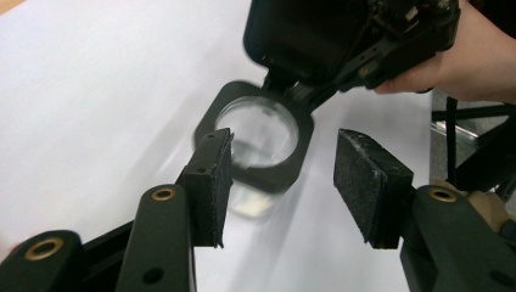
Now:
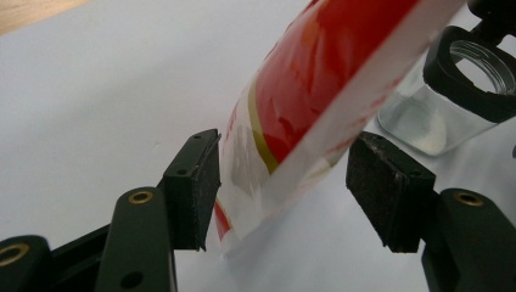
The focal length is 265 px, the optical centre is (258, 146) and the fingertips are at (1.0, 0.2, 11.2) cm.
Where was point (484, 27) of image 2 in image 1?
[271, 78]
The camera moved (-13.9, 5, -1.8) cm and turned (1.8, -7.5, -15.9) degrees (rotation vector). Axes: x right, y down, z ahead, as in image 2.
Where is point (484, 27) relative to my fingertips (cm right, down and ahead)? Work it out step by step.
In image 1: (271, 78)
Lens distortion: small
Without the rotation = (271, 78) rotated by (-1.8, 7.5, 15.9) degrees = (323, 97)
Parallax in x = 323 − 484 = -161 px
Pixels from centre = 323 − 258 = 65 px
Depth = (focal length × move right − pixels from centre × move ahead) ÷ parallax = (265 × (-13.9) − 65 × (-1.8)) ÷ (-161) = (-3683.5 − (-117)) ÷ (-161) = -3566.5 ÷ (-161) = 22.2 cm
Right of the camera ≈ 19.2 cm
Down from the camera ≈ -10.0 cm
From the fingertips = (right, down, depth) − fingertips = (19.2, -10.0, 22.2) − (1.0, 0.2, 11.2) = (18.2, -10.2, 11.0) cm
Between the fingers? no
